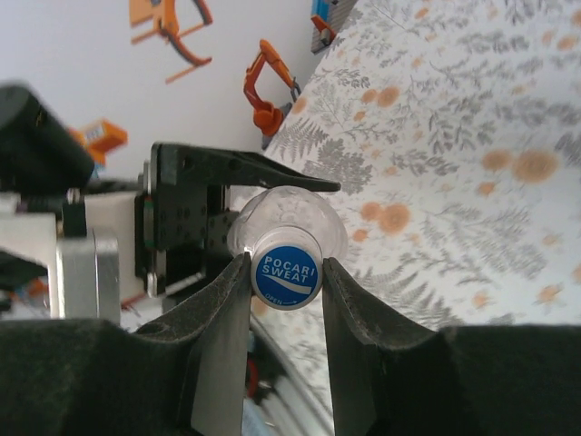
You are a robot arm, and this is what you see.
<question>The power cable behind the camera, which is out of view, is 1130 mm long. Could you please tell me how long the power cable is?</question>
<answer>1130 mm</answer>
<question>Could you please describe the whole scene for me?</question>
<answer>Black gripper fingers reach in from the bottom of the view and meet a pale, rounded object with a blue end bearing white lettering. Behind it is a white surface patterned with orange spots and grey sprigs, and black, white and orange equipment is on the left. The background is tilted and partly blurred.</answer>
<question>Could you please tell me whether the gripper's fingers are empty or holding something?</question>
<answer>Holding something</answer>
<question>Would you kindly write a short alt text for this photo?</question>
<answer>A black gripper holds a pale, rounded object with a round blue end above a patterned surface.</answer>
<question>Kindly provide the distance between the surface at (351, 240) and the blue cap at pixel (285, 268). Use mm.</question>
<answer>413mm.</answer>
